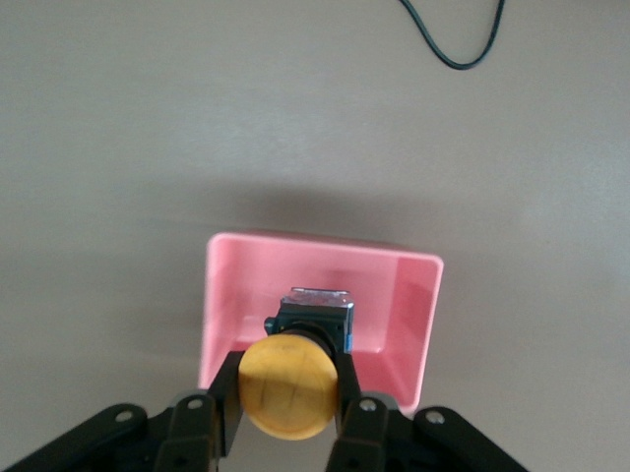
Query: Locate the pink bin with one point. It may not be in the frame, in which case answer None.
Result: 418,324
